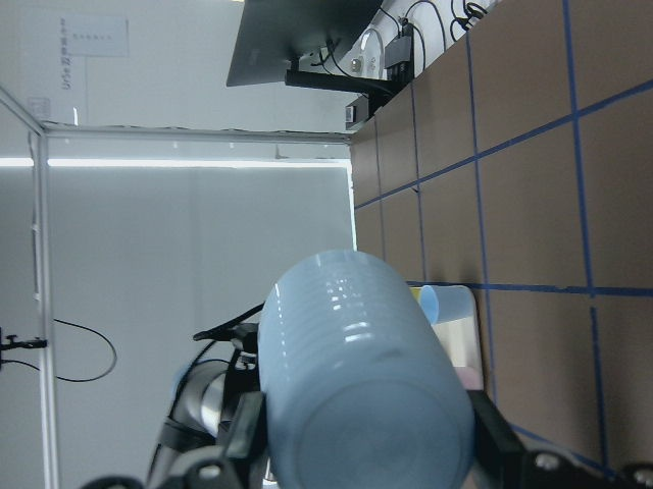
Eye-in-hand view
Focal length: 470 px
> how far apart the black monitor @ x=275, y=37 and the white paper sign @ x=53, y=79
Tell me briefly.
It comes to 183.8 centimetres.
